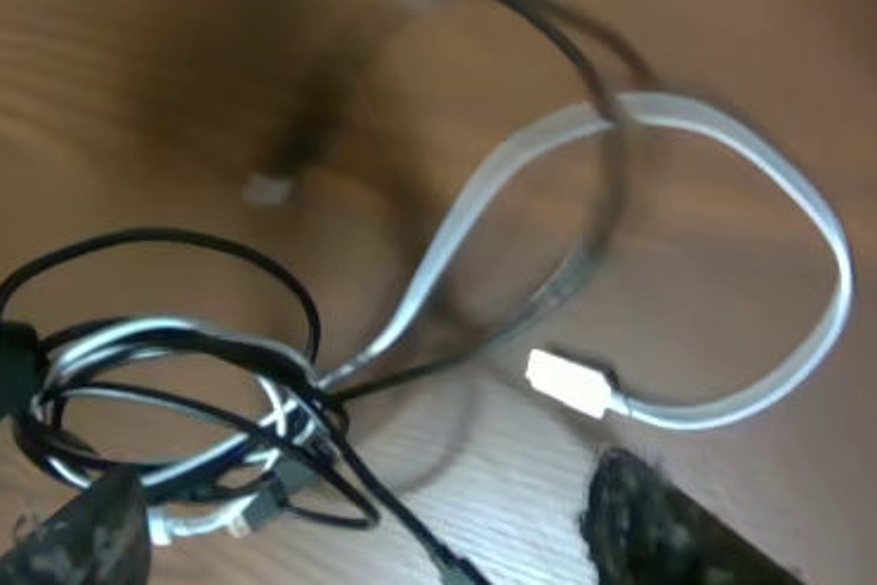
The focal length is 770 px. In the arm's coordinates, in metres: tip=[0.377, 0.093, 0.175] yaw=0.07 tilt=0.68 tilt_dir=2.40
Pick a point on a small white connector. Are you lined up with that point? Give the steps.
Small white connector: pixel (574, 383)
Going straight down, the gripper lands at: (619, 388)
Error right in the image ≈ -0.015 m
Error up in the image ≈ 0.001 m
Image right, in the arm's axes = (cos(yaw), sin(yaw)) = (cos(0.07), sin(0.07)) = (0.998, 0.070)
Image up, in the arm's axes = (-sin(yaw), cos(yaw)) = (-0.070, 0.998)
Move = error right · image right + error up · image up = -0.015 · (0.998, 0.070) + 0.001 · (-0.070, 0.998) = (-0.015, 0.000) m
New position = tip + move = (0.377, 0.093) + (-0.015, 0.000) = (0.362, 0.093) m
Distance to move = √((-0.015)² + 0.000²) = 0.015 m
Lined up (within 0.02 m)? 0.015 < 0.02, so yes
